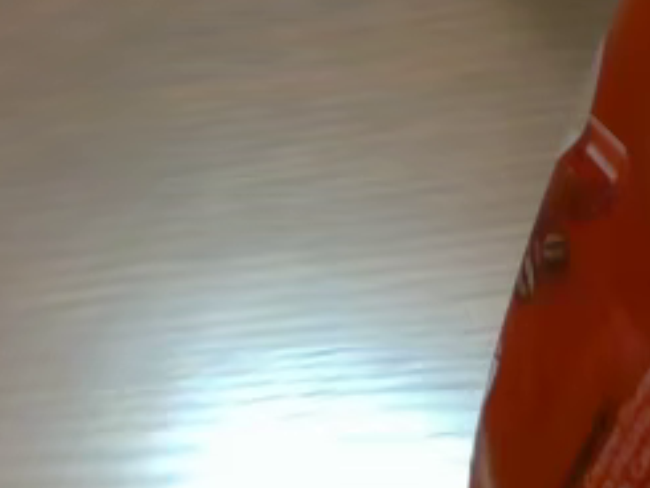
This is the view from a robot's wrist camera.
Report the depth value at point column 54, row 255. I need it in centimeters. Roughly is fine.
~27 cm.
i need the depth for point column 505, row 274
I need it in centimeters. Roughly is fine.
~25 cm.
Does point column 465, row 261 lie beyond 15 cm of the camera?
Yes.
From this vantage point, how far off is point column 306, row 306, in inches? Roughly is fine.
~10 in.
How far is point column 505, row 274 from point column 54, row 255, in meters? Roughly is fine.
~0.13 m.
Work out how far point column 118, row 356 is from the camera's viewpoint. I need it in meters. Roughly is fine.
~0.27 m.
